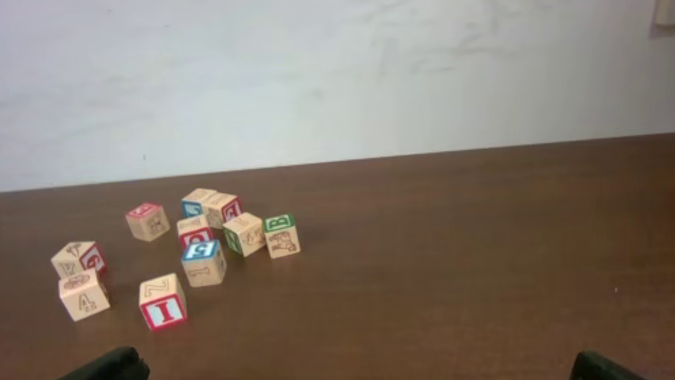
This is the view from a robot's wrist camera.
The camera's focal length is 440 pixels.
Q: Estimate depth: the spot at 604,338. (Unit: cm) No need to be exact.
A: 30
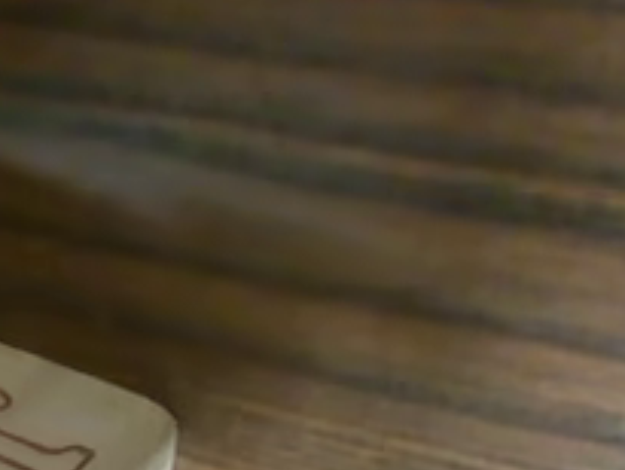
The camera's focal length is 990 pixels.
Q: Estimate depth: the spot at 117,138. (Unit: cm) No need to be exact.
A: 10
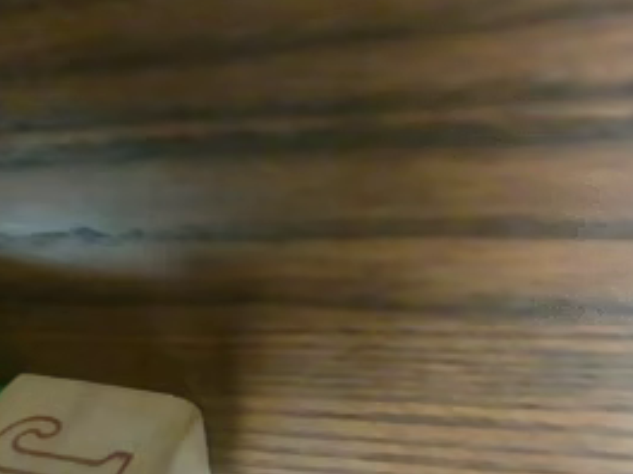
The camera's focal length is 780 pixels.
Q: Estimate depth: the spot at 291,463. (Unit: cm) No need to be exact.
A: 10
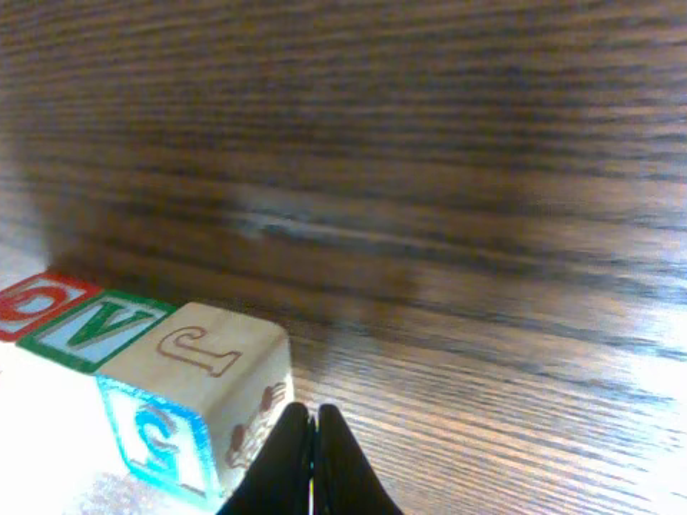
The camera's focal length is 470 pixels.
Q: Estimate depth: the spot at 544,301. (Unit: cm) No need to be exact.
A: 8
